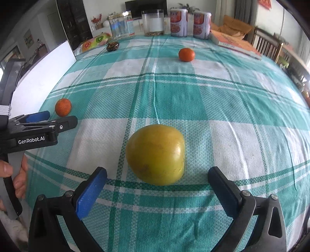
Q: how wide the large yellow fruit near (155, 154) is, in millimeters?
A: The large yellow fruit near (155, 154): about 45 millimeters.
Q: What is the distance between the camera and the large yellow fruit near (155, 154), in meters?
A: 0.078 meters, roughly.
